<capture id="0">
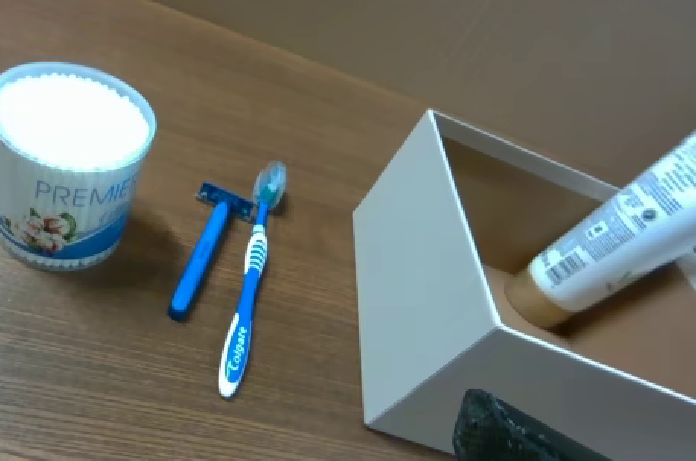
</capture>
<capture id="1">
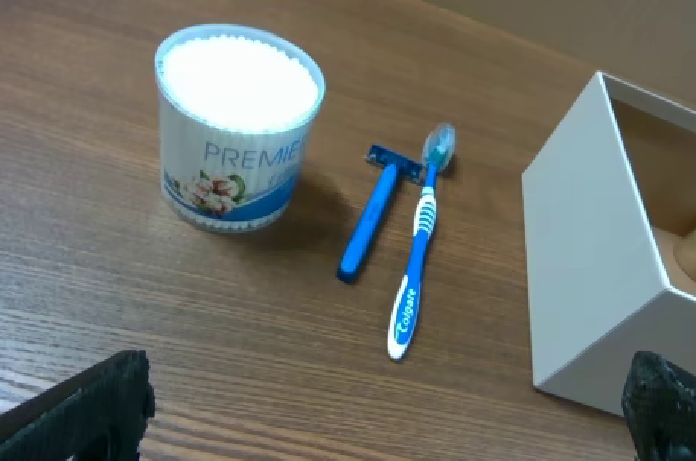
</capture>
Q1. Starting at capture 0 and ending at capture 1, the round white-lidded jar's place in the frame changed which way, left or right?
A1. right

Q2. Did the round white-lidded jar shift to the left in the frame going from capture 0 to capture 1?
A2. no

